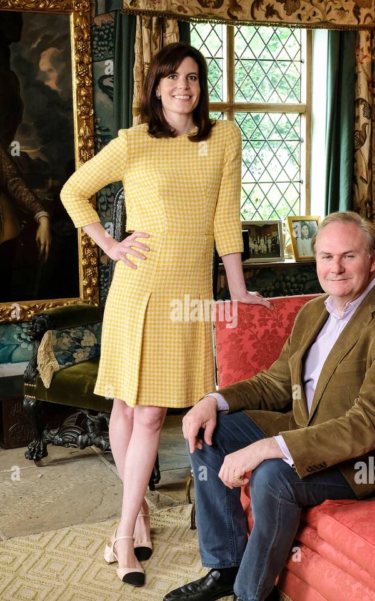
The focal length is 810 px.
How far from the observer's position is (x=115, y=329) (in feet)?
8.74

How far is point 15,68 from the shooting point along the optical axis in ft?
14.1

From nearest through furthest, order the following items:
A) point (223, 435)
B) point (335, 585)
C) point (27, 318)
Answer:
point (335, 585), point (223, 435), point (27, 318)

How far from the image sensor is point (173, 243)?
2574mm

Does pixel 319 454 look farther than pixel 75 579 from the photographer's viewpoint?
No

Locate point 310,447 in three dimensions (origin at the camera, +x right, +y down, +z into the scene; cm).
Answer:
(33, 39, 211)

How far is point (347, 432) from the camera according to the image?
210 cm

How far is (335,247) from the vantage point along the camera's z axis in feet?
7.49

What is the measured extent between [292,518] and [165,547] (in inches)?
33.3

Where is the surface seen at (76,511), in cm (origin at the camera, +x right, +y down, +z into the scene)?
(-45, 85, 322)

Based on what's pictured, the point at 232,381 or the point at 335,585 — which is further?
the point at 232,381

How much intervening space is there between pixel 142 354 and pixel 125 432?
1.11 feet

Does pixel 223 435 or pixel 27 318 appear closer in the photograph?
pixel 223 435

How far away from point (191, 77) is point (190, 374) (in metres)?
0.95

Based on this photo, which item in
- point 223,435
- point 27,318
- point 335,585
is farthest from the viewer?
point 27,318

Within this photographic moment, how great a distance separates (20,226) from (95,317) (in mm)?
855

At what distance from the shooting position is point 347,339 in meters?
2.27

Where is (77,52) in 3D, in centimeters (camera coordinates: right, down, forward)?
(-59, -133, 441)

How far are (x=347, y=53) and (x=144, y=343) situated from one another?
123 inches

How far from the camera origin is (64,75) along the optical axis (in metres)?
4.42

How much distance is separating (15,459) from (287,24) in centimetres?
295

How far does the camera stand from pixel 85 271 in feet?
15.0

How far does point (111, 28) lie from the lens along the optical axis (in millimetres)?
4499
